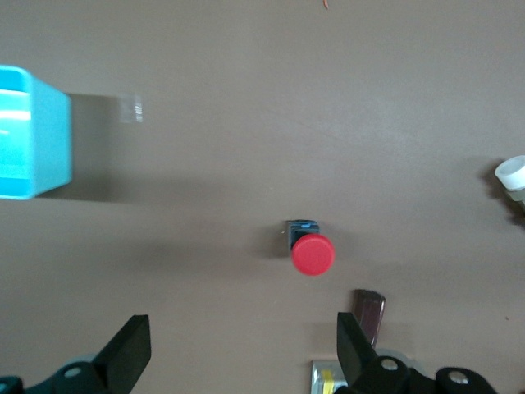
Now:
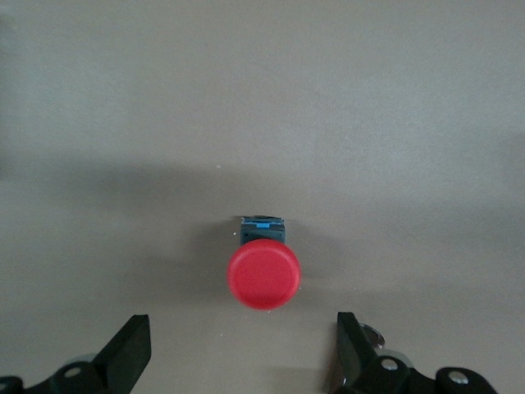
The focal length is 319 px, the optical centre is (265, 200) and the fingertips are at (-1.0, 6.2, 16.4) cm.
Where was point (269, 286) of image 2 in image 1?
[317, 263]
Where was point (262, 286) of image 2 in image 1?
[313, 262]
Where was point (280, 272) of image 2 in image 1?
[323, 253]
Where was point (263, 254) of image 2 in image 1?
[313, 243]
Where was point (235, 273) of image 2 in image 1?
[297, 257]
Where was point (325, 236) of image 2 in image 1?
[343, 231]
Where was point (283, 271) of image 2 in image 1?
[325, 253]
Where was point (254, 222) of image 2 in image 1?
[298, 224]
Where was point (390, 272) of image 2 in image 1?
[389, 253]
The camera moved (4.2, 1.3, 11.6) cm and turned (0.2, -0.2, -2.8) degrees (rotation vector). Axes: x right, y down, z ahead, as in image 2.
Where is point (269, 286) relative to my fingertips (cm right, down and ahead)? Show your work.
Match in image 1: (317, 263)
Lens distortion: small
With the camera's turn undone = (317, 263) rotated by (-0.2, 0.2, 2.8) degrees = (315, 267)
Shift in x = 315 - 269 = 46 px
Pixels from centre = 315 - 265 = 50 px
Depth = (focal length * move right - pixels from centre * move ahead) / shift = (319 * 4.2 - 50 * 11.6) / 46 = (1339.8 - 580) / 46 = 759.8 / 46 = 16.5 cm
Right of the camera = (x - centre x) * depth / focal length = (269 - 265) * 16.5 / 319 = 0.2 cm
Down from the camera = (y - centre y) * depth / focal length = (286 - 200) * 16.5 / 319 = 4.4 cm
Offset = (right, down, depth) - fingertips = (0.2, 4.4, 16.5) - (-1.0, 6.2, 16.4) = (1.2, -1.8, 0.1) cm
Between the fingers? maybe
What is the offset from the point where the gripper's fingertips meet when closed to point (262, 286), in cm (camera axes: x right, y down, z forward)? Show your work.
Match in image 1: (313, 262)
Lens distortion: small
With the camera's turn undone = (313, 262) rotated by (-0.2, 0.2, 2.8) degrees = (311, 265)
Shift in x = 311 - 262 = 49 px
Pixels from centre = 311 - 265 = 46 px
Depth = (focal length * move right - pixels from centre * move ahead) / shift = (319 * 4.2 - 46 * 11.6) / 49 = (1339.8 - 533.6) / 49 = 806.2 / 49 = 16.5 cm
Right of the camera = (x - centre x) * depth / focal length = (262 - 265) * 16.5 / 319 = -0.2 cm
Down from the camera = (y - centre y) * depth / focal length = (286 - 200) * 16.5 / 319 = 4.4 cm
Offset = (right, down, depth) - fingertips = (-0.2, 4.4, 16.5) - (-1.0, 6.2, 16.4) = (0.8, -1.8, 0.1) cm
Between the fingers? maybe
